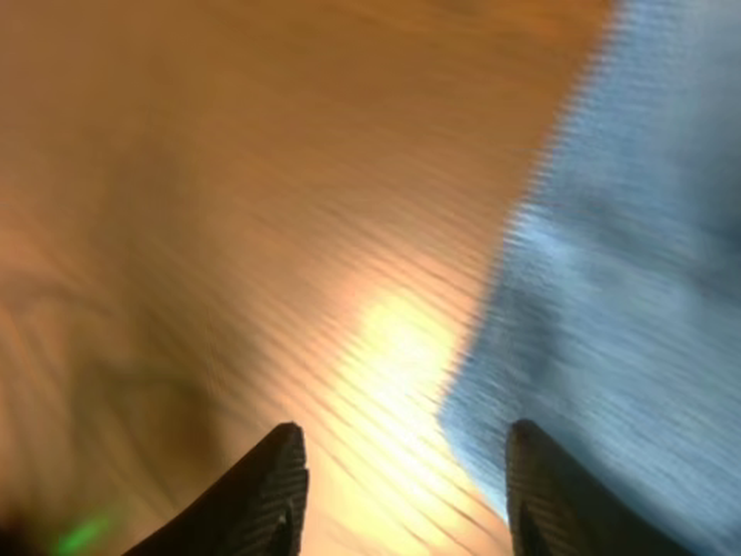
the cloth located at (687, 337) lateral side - Right
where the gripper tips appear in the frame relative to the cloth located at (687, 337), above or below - Below
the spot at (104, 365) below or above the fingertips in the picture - Above
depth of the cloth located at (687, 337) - 14.5 cm
